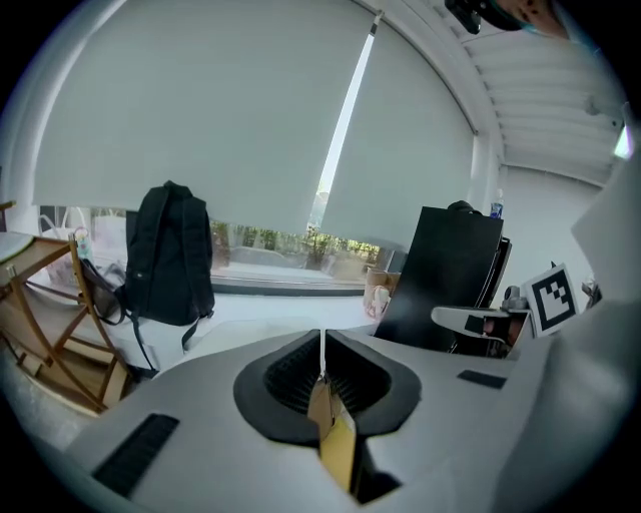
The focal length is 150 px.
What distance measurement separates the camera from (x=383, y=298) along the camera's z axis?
0.80 metres

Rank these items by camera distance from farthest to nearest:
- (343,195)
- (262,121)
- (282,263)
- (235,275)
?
1. (282,263)
2. (235,275)
3. (343,195)
4. (262,121)

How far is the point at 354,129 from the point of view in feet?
1.98

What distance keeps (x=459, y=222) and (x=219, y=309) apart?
3.429 feet

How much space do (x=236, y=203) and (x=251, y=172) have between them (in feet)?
0.46

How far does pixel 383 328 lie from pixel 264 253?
78.8cm

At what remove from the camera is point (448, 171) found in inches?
40.13

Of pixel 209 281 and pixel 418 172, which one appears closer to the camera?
pixel 209 281

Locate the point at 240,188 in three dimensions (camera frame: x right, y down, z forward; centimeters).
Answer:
(-32.4, -26.3, 53.6)

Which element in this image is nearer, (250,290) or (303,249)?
(250,290)

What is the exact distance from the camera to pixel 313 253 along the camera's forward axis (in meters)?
1.01

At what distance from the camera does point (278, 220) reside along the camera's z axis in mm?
657

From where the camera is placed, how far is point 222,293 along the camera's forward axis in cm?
66.9

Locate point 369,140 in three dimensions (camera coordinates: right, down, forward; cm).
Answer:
(24.4, -58.4, 65.0)

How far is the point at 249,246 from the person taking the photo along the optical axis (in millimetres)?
820

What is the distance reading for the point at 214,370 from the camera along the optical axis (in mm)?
49

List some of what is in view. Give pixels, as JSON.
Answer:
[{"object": "backpack", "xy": [170, 259]}]

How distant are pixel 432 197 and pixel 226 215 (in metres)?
1.37
